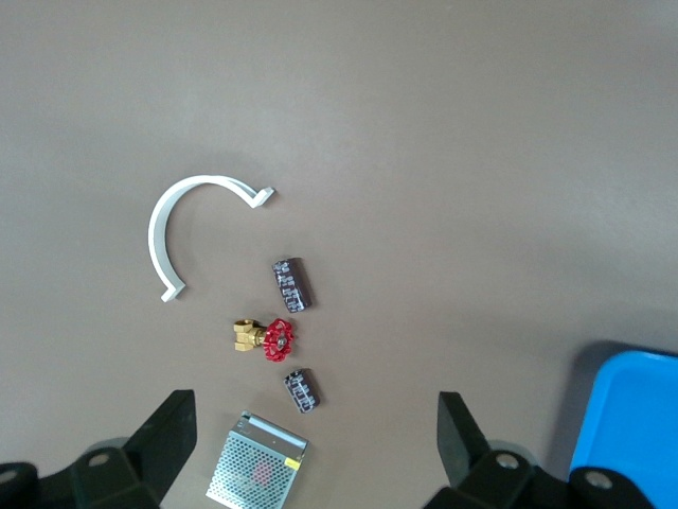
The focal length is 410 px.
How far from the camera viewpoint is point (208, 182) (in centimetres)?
50.5

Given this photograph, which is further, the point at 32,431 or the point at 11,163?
the point at 32,431

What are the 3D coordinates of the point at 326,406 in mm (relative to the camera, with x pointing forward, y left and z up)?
(530, 20, -191)

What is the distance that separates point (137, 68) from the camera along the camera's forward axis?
49.5 cm

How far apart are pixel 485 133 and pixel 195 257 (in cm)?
37.7

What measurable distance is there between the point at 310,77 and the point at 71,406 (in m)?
0.578

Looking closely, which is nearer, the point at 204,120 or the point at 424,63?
the point at 424,63

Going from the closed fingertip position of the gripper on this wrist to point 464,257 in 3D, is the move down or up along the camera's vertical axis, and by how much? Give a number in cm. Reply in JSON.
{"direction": "up", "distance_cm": 6.4}

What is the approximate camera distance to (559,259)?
0.449 meters

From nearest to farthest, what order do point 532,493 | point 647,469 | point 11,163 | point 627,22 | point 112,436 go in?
point 532,493 → point 627,22 → point 647,469 → point 11,163 → point 112,436

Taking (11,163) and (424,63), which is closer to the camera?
(424,63)

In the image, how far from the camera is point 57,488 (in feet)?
0.330

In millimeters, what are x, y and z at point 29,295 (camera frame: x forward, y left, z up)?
(582, 448, -52)

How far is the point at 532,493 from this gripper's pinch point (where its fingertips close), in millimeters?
87

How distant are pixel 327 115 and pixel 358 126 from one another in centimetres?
3.8

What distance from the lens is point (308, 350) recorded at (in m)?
0.521

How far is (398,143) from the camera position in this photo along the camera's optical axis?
457 millimetres

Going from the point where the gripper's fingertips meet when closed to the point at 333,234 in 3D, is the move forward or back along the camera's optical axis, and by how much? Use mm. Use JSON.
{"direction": "forward", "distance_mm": 324}

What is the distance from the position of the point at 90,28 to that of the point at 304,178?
323mm

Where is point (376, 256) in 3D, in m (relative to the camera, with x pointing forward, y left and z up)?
(0.484, -0.040, 0.003)

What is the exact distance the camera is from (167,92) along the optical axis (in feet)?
1.619

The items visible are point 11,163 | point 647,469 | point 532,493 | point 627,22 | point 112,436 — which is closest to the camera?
point 532,493

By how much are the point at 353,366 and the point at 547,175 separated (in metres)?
0.313

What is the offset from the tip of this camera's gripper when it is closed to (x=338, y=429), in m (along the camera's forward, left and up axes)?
(0.369, -0.005, -0.160)

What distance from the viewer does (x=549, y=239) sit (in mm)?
447

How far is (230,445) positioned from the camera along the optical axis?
521mm

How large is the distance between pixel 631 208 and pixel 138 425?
0.687 meters
